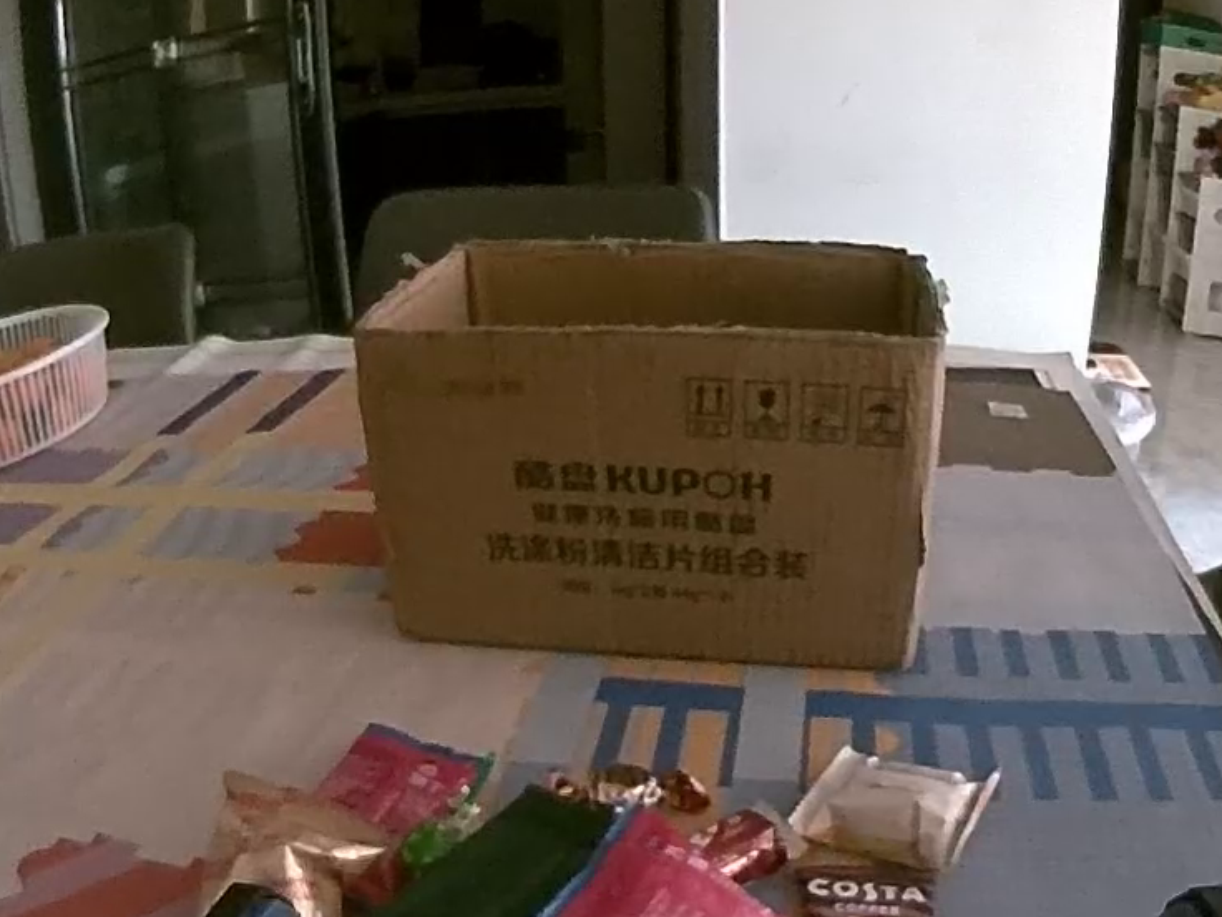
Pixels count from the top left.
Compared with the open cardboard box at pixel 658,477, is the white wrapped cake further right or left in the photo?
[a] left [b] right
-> [b]
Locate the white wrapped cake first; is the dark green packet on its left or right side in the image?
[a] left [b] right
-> [a]
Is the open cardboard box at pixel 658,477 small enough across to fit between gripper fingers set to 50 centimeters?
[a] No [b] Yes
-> [b]
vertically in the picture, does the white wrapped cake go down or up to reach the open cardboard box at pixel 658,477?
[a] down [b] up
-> [b]
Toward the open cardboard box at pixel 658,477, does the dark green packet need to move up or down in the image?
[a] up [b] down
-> [a]
